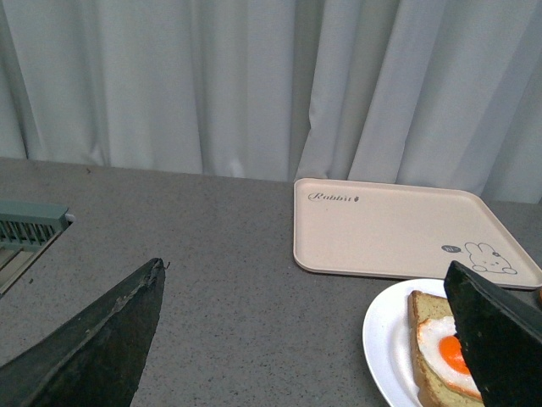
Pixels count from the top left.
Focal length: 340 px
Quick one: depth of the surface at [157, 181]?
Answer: 0.683 meters.
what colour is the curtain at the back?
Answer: the curtain is a pale grey.
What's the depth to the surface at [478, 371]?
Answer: 0.084 meters.
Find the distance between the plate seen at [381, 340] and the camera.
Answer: 0.374 meters.
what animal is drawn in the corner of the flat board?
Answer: a rabbit
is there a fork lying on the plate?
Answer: no, there isn't
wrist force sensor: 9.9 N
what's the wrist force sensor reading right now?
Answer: 9.9 N
